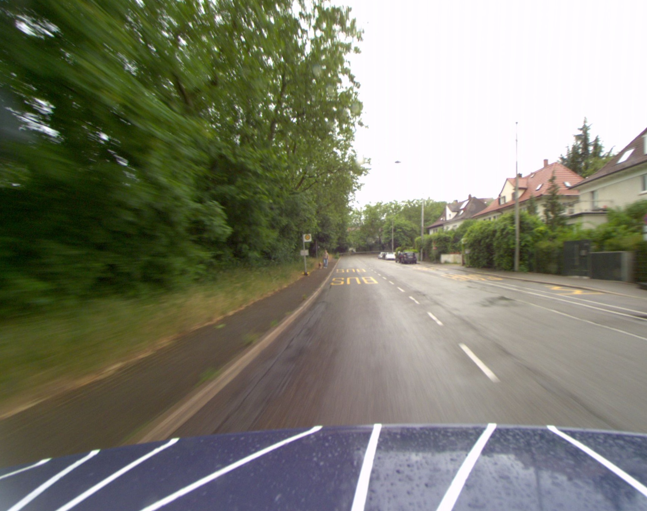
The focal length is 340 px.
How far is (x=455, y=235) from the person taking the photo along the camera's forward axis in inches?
1668

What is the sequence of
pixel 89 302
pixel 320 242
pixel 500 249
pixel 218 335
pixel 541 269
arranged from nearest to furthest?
1. pixel 218 335
2. pixel 89 302
3. pixel 541 269
4. pixel 500 249
5. pixel 320 242

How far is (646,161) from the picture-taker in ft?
61.7

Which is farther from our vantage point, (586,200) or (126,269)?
(586,200)

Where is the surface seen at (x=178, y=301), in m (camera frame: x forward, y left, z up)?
(8.76, 3.32, -1.11)

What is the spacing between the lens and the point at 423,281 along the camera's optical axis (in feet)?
58.7

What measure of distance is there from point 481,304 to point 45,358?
9493mm

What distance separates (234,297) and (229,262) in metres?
6.20

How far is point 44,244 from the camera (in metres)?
6.89

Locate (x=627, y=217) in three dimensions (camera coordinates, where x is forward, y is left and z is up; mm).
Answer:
(18004, -18707, 2305)

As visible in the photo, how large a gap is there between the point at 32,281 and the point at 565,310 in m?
11.0

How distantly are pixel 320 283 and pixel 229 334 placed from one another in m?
9.86

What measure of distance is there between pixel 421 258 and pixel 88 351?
46.6 metres

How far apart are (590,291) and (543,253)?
7.20m

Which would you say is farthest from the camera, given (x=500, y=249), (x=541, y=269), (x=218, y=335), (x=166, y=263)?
(x=500, y=249)

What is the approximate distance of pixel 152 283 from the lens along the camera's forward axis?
27.5ft

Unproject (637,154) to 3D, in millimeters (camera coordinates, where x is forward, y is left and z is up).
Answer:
(21797, -23594, 7585)

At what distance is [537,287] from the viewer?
13.2 metres

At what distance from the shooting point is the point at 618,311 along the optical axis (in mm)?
7657

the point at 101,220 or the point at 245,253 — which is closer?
the point at 101,220

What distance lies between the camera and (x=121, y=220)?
7049 millimetres

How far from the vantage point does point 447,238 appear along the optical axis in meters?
37.7

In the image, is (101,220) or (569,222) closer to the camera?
(101,220)
